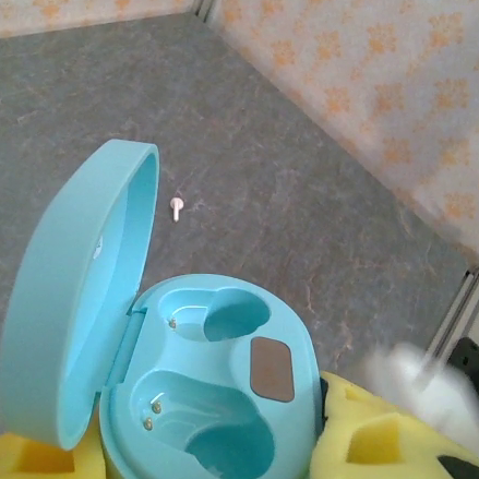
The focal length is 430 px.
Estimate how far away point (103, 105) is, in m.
0.601
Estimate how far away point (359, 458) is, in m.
0.069
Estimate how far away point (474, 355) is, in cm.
56.9
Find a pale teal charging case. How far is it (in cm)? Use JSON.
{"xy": [199, 370], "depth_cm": 7.9}
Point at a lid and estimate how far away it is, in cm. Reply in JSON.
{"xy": [82, 266], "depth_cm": 5.6}
